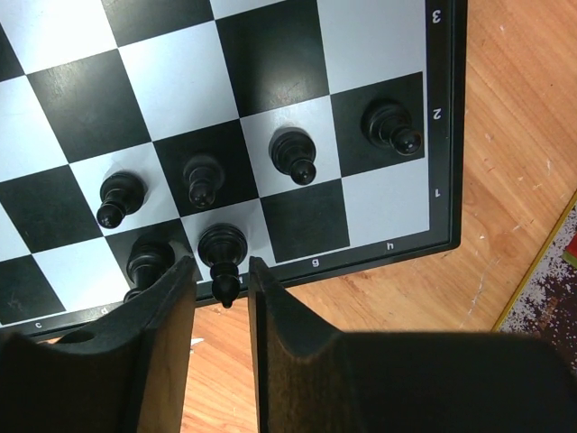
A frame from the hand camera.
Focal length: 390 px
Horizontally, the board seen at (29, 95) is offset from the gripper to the left.
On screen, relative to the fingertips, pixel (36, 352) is lower.
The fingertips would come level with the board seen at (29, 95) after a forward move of 1.2 in.
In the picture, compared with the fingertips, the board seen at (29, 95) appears higher.
